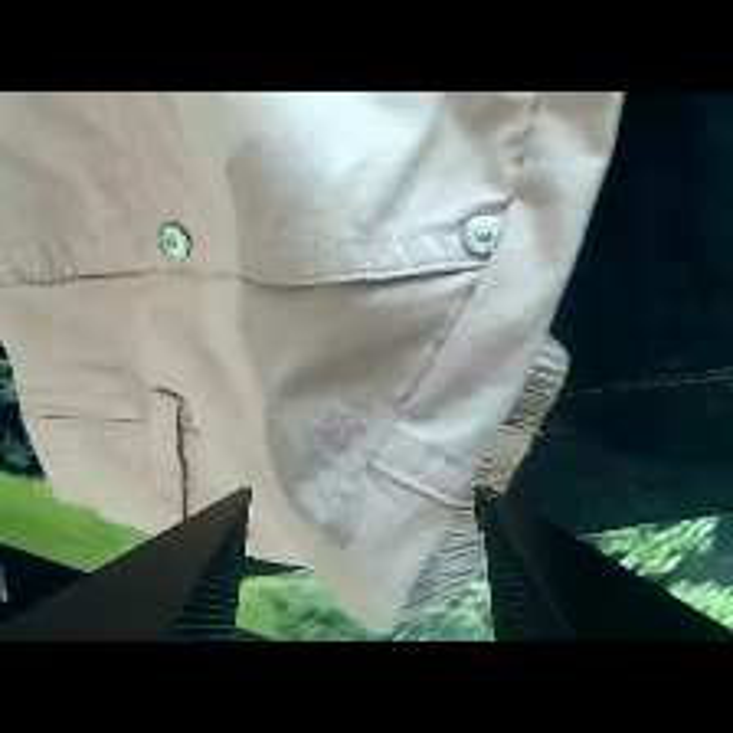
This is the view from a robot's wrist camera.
### Along the viewing direction, how far away is the spot at <279, 597> in cm? Number only.
31.0

### distance from camera to the spot at <279, 577> in cm? Number only.
30.7

### If I drew a straight line from the spot at <279, 597> to the spot at <279, 577>, how long would it be in cm? Number only.
0.9

